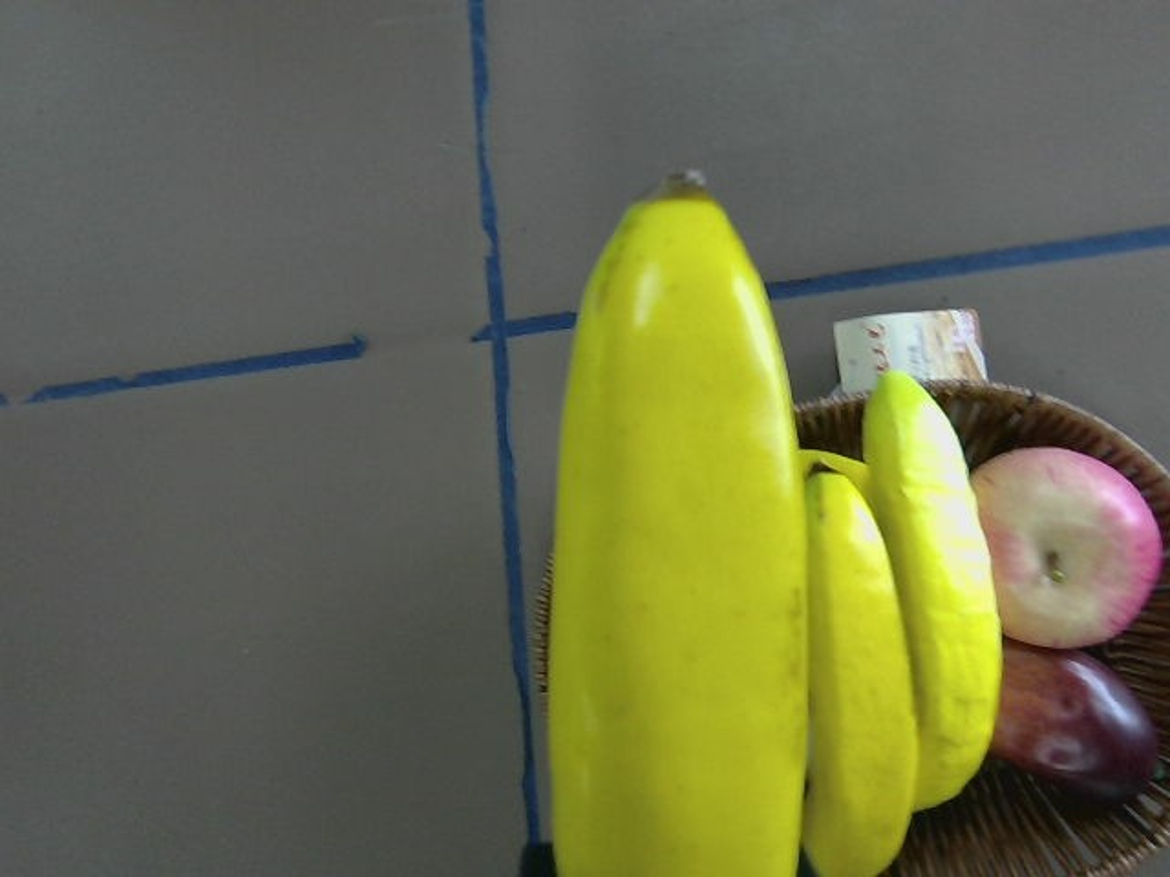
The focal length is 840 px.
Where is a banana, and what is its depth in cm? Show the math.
Location: (677, 638)
Opposite edges: (554, 525), (805, 525)
Span in pixels = 805 − 554 = 251 px
True span ≈ 3.8 cm
Depth = focal length × true span ÷ span in pixels = 840 × 3.8 ÷ 251 = 12.7 cm
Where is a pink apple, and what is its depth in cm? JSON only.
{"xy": [1074, 539], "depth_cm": 32.5}
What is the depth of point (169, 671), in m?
0.496
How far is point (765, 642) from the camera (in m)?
0.121
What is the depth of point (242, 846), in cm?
47.5
